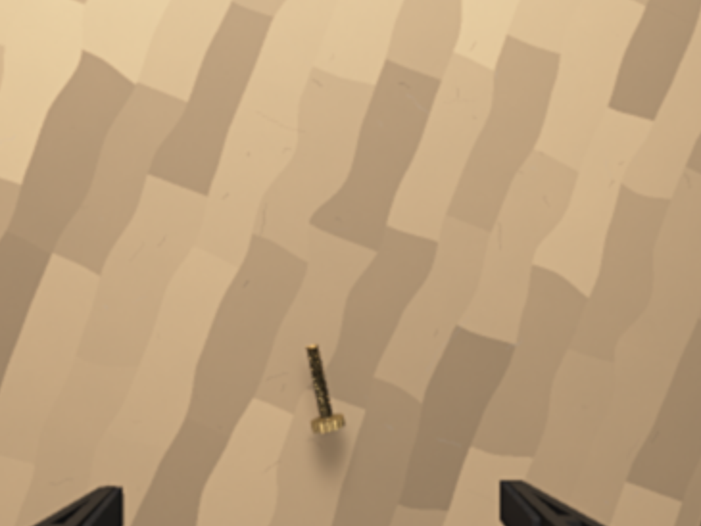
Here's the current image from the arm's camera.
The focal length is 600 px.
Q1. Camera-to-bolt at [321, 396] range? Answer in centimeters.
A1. Approximately 25.1 cm

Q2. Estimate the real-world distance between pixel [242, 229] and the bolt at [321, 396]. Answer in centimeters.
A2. Approximately 7.9 cm

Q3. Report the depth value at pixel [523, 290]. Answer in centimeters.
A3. Approximately 27.4 cm

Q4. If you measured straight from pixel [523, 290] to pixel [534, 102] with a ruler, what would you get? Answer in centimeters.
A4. Approximately 8.6 cm

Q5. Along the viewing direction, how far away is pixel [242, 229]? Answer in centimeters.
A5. Approximately 25.9 cm

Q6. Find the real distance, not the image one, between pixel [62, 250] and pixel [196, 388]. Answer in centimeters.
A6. Approximately 8.2 cm

